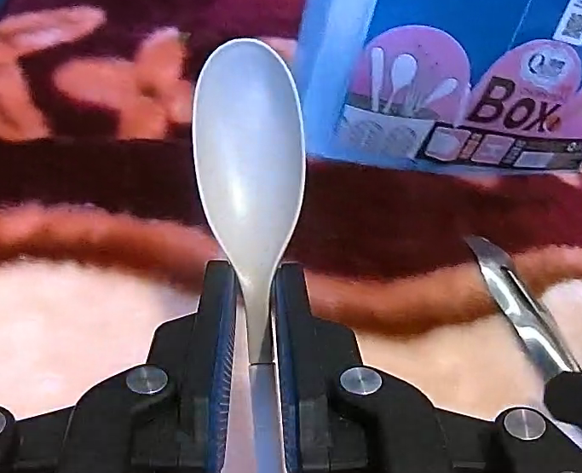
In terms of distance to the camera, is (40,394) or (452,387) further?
(452,387)

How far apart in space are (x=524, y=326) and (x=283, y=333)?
0.446ft

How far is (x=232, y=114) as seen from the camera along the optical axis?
0.431 ft

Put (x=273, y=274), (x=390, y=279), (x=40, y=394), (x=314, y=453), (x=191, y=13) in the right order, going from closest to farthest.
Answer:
1. (x=314, y=453)
2. (x=273, y=274)
3. (x=40, y=394)
4. (x=390, y=279)
5. (x=191, y=13)

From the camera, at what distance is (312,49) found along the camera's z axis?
226 millimetres

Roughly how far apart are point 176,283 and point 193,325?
88mm

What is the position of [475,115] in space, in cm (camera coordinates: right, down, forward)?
(8.6, -5.4, 23.0)

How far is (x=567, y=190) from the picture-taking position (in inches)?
10.35

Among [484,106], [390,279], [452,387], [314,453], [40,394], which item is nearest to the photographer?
[314,453]

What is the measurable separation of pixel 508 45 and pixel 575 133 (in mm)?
88

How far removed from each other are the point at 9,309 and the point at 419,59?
0.613 ft

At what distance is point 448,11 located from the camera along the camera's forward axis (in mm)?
191

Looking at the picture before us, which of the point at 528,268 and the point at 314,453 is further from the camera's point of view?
the point at 528,268

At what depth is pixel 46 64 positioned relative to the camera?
252mm

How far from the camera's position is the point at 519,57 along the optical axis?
0.207 metres

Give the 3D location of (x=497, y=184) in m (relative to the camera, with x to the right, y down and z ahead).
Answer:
(0.106, -0.023, 0.255)

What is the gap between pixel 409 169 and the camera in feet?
0.823

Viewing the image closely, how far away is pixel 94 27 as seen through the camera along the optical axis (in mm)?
279

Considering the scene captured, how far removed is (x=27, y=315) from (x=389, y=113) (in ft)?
0.558

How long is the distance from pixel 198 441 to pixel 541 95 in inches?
8.72

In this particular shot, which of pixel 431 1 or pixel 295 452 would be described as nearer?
pixel 295 452

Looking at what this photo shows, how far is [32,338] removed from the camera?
0.160 m

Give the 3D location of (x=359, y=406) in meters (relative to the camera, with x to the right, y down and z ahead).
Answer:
(0.011, 0.027, 0.080)
